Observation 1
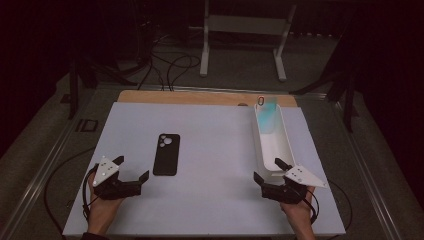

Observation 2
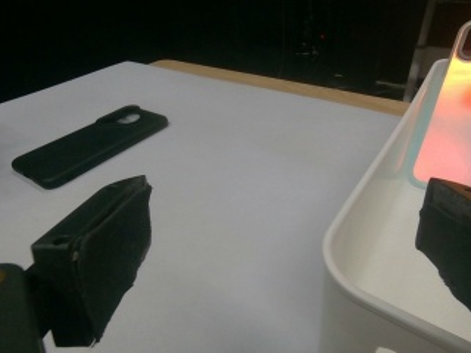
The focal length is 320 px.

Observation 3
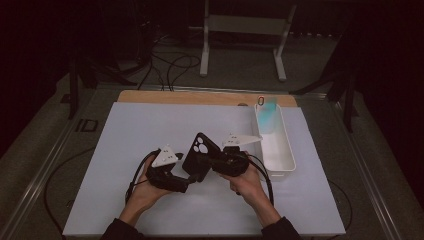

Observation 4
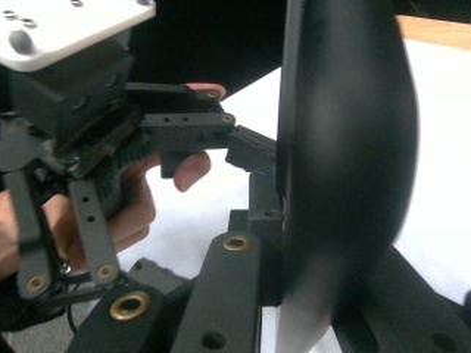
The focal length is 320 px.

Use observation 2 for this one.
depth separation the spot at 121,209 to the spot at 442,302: 111 mm
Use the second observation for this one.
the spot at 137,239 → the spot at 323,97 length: 468 mm
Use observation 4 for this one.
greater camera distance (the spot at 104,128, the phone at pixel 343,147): the spot at 104,128
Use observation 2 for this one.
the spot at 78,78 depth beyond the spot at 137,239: 507 mm
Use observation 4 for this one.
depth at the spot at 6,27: 109 mm
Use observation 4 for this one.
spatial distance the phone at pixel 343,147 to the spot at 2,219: 210 mm
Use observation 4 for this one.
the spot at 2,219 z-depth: 188 mm
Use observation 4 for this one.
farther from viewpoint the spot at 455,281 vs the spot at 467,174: the spot at 467,174
